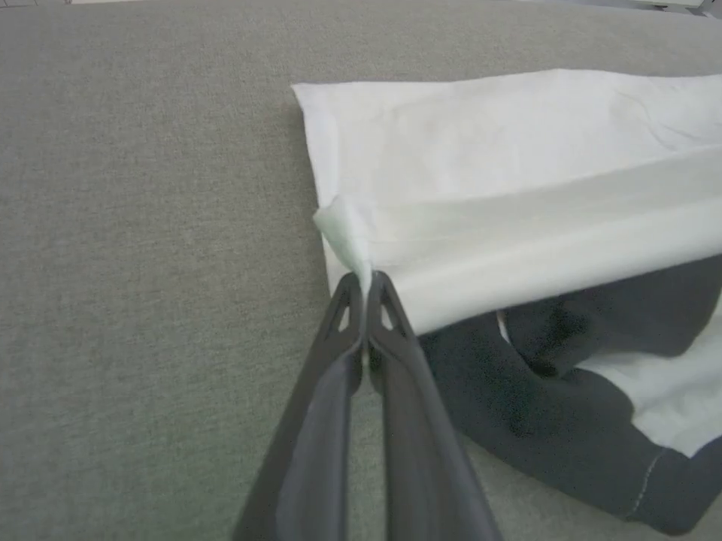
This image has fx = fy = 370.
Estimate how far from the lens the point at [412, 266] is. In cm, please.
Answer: Approximately 15.3 cm
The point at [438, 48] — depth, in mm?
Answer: Approximately 265 mm
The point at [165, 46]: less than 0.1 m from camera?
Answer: No
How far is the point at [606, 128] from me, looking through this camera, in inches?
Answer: Approximately 9.4 in
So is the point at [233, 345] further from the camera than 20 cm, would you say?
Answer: No
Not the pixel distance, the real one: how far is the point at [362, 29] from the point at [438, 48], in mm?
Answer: Approximately 58 mm
